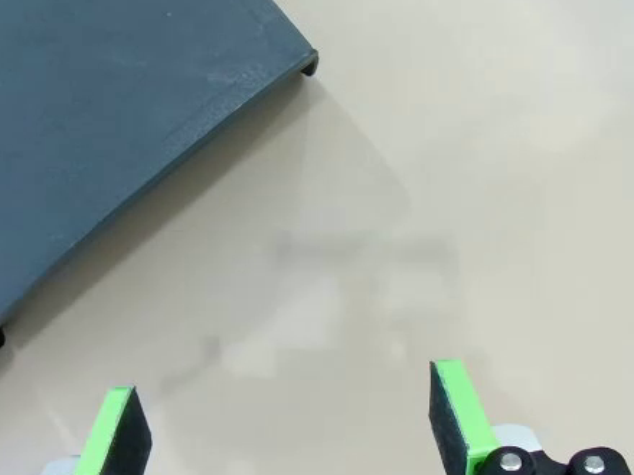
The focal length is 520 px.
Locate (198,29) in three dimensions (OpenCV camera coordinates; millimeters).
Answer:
(-46, -82, 190)

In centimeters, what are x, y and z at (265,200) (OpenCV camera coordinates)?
(-2.5, -1.8, 25.1)

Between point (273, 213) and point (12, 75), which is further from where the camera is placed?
point (273, 213)

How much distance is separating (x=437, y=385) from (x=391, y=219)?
0.12 metres

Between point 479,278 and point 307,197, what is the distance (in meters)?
0.09

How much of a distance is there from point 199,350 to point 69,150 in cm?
11.4

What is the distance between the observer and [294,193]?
251 millimetres

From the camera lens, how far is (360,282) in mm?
243

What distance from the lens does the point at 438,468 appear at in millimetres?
231

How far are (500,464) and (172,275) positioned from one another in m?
0.19

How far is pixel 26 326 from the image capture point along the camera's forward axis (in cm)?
25.7

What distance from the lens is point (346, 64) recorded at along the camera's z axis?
254 mm

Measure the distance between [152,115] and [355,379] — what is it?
0.15 metres

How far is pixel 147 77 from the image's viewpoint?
0.626 feet

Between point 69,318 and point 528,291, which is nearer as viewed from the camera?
point 528,291

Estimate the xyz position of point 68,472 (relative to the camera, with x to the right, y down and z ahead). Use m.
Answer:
(-0.054, 0.053, 0.099)

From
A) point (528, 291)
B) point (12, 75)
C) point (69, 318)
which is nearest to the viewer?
point (12, 75)

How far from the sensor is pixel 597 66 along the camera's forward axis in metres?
0.24

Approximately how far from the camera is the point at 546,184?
0.785ft

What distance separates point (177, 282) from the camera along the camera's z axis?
0.25 metres

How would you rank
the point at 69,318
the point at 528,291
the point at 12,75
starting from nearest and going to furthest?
the point at 12,75, the point at 528,291, the point at 69,318

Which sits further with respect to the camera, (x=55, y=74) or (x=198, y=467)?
(x=198, y=467)

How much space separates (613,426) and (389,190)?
6.54 inches
